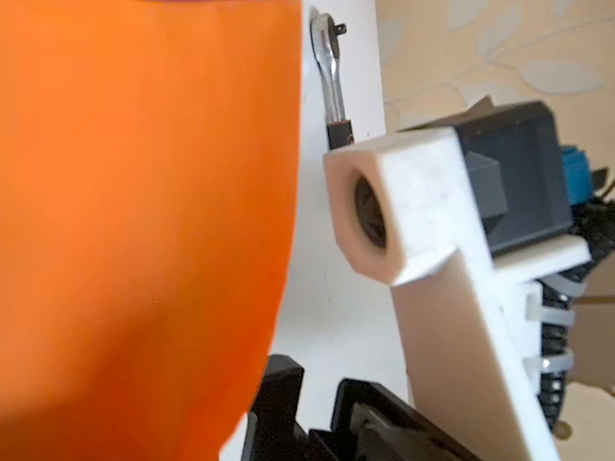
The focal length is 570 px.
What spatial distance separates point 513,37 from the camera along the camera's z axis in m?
0.658

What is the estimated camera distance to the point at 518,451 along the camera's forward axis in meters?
0.145

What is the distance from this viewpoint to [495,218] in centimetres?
14.3

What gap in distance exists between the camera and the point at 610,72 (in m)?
0.628

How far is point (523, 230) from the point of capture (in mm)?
146

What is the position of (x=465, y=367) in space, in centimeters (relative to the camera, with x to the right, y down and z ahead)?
(3.6, 3.1, 15.2)

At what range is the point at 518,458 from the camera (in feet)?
0.477

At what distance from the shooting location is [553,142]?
0.146m

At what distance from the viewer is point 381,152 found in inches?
5.28

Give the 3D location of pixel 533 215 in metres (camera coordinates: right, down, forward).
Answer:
(0.049, -0.004, 0.146)

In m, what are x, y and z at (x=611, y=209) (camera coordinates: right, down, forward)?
(0.071, -0.005, 0.160)

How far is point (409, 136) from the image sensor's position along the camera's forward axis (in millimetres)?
138
